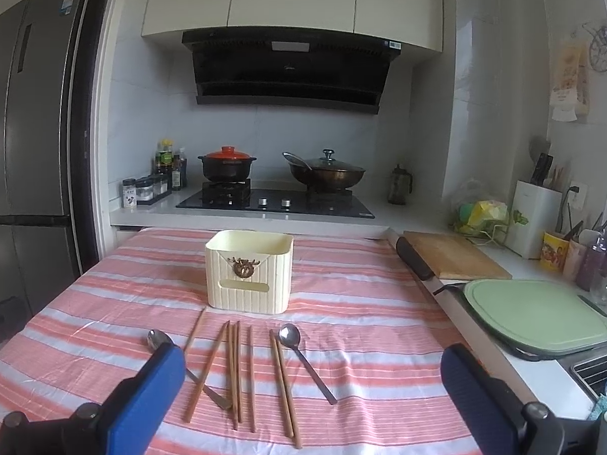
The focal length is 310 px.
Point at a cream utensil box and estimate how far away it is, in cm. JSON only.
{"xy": [248, 266], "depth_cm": 54.1}
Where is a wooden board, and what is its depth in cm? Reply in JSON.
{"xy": [450, 255], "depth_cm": 74.9}
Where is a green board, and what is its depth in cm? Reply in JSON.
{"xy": [543, 319], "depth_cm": 46.8}
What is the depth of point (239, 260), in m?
0.537
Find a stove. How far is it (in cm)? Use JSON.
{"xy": [229, 196], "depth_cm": 121.4}
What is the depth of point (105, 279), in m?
0.613
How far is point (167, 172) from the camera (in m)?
1.321
